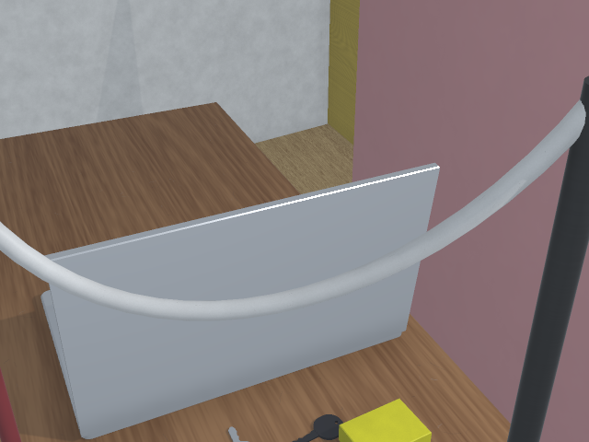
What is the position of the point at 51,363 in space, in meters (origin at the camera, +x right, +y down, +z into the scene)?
(-0.252, 0.147, 0.770)

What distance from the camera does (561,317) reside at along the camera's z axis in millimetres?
406

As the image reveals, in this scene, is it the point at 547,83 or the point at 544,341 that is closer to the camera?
the point at 544,341

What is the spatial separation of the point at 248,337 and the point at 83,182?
515 millimetres

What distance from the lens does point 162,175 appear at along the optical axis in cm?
111.7

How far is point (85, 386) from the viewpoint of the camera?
2.088 feet

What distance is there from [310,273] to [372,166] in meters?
0.84

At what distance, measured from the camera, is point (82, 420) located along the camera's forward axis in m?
0.66

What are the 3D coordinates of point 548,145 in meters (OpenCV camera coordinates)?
(0.123, -0.036, 0.359)

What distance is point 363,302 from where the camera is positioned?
0.74 meters

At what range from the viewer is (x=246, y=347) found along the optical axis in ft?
2.29

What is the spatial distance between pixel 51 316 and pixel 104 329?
0.24m

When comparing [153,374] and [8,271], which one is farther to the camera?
[8,271]

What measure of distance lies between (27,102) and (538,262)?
2.10 m

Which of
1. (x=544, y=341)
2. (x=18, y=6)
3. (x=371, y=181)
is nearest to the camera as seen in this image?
(x=544, y=341)

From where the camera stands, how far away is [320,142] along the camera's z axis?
3260 mm

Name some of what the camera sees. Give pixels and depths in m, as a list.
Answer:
- laptop (228, 264): 0.624 m

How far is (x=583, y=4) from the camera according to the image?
2.926 feet
